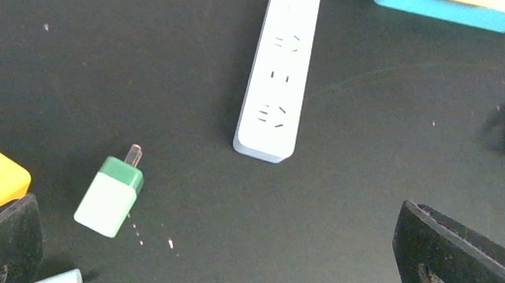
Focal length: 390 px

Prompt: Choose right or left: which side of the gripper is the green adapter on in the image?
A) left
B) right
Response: A

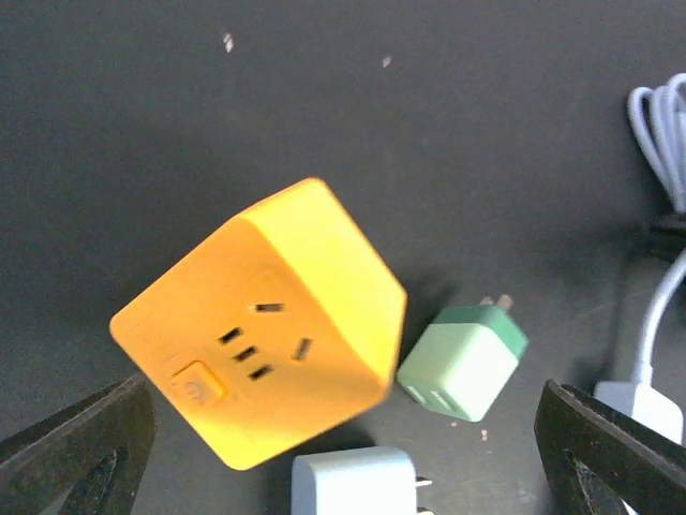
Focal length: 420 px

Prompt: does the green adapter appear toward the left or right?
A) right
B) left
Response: A

